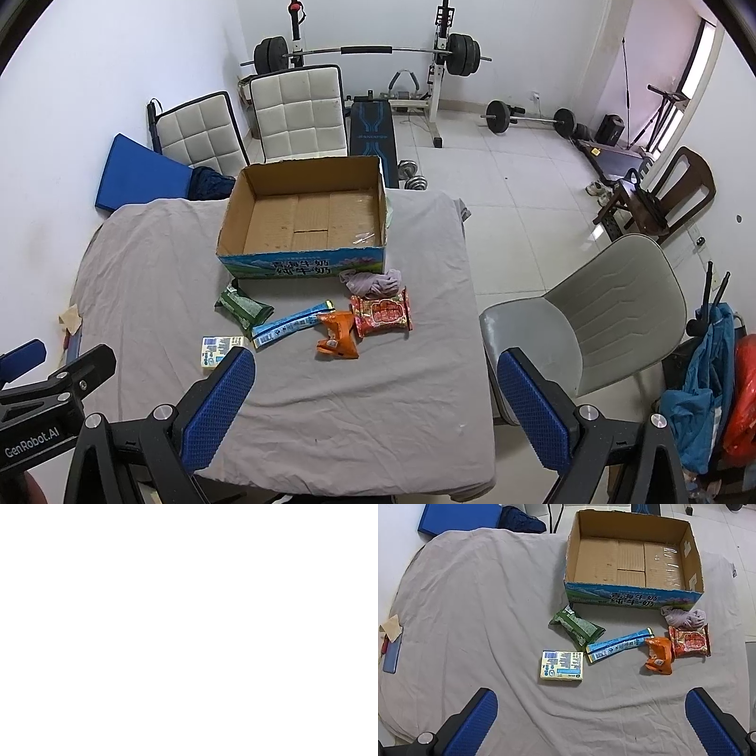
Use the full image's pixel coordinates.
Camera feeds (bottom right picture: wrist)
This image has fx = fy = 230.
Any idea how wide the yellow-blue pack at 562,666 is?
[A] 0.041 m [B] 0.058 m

B

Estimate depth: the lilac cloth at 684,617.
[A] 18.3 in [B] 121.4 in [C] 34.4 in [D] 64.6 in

A

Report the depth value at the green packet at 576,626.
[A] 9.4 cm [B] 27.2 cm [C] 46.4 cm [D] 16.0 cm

C

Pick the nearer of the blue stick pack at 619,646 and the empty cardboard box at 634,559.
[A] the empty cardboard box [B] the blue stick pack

B

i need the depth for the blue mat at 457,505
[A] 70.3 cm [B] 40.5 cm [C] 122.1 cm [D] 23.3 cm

A

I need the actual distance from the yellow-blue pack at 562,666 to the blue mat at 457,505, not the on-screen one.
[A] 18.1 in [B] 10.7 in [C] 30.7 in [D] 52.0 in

C

